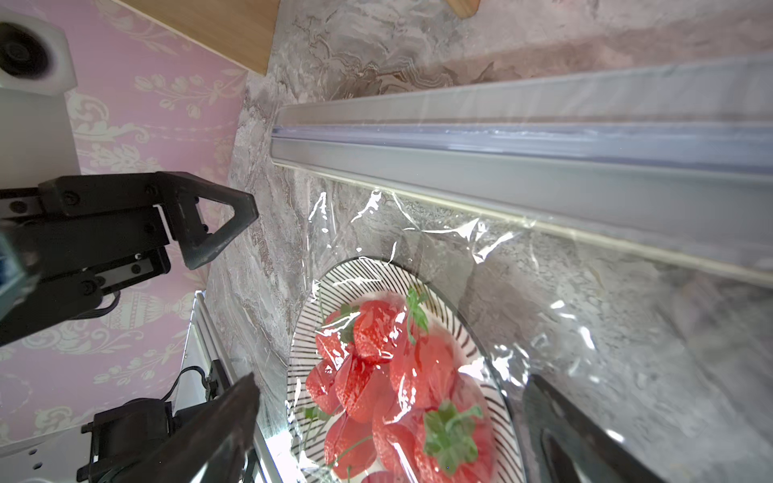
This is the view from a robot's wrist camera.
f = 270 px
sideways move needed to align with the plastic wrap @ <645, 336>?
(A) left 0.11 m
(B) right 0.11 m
B
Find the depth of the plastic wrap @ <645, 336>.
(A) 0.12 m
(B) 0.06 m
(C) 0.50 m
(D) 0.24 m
A
